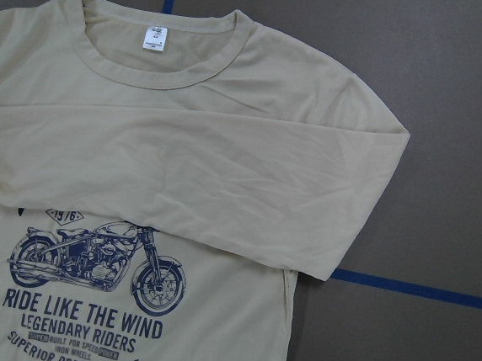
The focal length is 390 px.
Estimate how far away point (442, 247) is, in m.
0.359
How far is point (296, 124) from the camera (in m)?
0.377
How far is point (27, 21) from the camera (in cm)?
40.7
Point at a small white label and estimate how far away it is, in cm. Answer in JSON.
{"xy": [156, 34], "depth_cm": 39.9}
